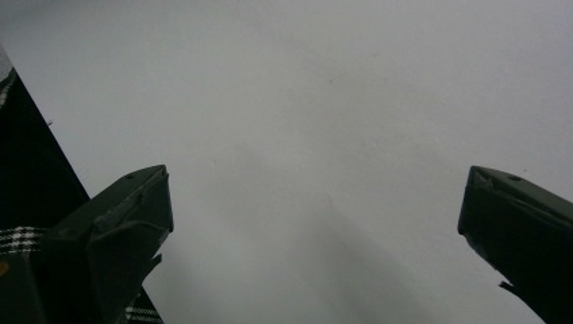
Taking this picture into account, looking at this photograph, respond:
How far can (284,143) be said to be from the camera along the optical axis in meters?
0.17

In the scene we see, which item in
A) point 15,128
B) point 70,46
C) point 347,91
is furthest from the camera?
point 15,128

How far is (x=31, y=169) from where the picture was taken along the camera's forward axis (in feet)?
0.76

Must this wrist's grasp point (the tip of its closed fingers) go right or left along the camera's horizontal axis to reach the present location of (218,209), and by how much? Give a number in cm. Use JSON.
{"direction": "left", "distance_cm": 4.5}

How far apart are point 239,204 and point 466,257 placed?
0.11m

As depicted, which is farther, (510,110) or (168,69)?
(168,69)

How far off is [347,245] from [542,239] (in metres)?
0.09

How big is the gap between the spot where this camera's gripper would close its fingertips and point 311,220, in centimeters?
4.5

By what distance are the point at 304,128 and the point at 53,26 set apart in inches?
8.75

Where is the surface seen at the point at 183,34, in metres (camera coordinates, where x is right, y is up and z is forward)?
(-0.077, 0.095, 0.218)

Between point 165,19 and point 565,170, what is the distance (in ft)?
0.91

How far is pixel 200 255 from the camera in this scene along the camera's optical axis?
147mm

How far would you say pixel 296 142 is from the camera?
17.1 cm

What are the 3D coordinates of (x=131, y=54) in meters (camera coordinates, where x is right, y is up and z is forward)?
(-0.112, 0.078, 0.212)

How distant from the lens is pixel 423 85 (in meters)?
0.18

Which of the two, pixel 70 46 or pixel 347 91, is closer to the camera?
pixel 347 91

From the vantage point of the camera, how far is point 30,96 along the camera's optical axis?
0.20 meters

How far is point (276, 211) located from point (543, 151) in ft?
0.49

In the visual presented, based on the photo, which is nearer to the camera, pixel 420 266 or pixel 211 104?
pixel 420 266

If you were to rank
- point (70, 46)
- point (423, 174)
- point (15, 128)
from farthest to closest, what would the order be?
point (15, 128), point (70, 46), point (423, 174)

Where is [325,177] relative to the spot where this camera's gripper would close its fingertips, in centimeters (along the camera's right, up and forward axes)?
(1.2, -0.2, 4.8)

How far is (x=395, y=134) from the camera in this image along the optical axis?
16.9cm

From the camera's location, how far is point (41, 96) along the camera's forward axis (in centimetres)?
20.0

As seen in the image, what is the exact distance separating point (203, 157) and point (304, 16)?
0.428 feet

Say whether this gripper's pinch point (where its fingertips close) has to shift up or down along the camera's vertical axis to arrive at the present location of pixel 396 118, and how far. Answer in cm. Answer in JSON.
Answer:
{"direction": "up", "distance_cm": 3.2}

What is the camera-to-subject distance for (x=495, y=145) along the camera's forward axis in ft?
0.53

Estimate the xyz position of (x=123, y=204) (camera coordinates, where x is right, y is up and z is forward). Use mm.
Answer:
(-38, -10, 69)
